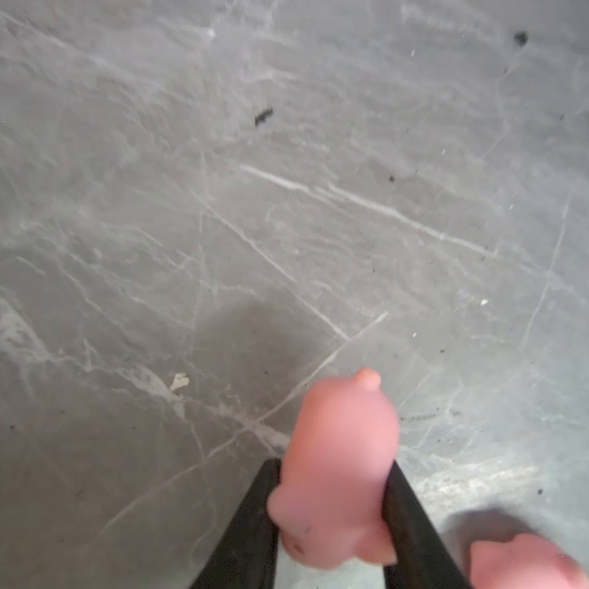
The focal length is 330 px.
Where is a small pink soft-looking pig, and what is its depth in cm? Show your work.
Location: (323, 506)
Edge pixels: (281, 466), (390, 469)
Size in the image = √((390 - 281)² + (469 - 466)²) = 109 px
Physical size ≈ 2.7 cm
Depth = focal length · physical size / size in the image = 330 · 2.7 / 109 = 8.2 cm
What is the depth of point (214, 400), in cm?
13.5
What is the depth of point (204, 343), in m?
0.138
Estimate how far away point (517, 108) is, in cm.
16.9
